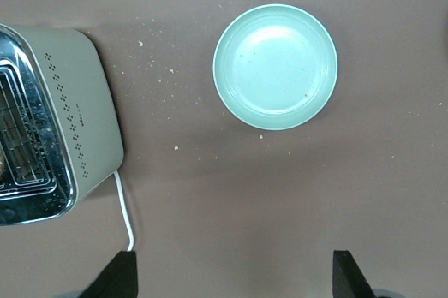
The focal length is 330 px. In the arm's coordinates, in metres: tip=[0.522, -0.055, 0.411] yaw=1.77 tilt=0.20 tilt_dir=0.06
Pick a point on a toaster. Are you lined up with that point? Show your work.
Toaster: pixel (47, 104)
Where the gripper would land: (257, 98)
Error right in the picture ≈ -0.245 m
Error up in the picture ≈ 0.031 m
Picture right, in the arm's axes = (cos(yaw), sin(yaw)) = (cos(1.77), sin(1.77)) = (-0.198, 0.980)
Picture up, in the arm's axes = (-sin(yaw), cos(yaw)) = (-0.980, -0.198)
Move = error right · picture right + error up · picture up = -0.245 · (-0.198, 0.980) + 0.031 · (-0.980, -0.198) = (0.018, -0.246) m
New position = tip + move = (0.522, -0.055) + (0.018, -0.246) = (0.540, -0.301) m
Distance to move = √(0.018² + (-0.246)²) = 0.247 m
Lined up (within 0.02 m)? 0.247 ≥ 0.02, so no
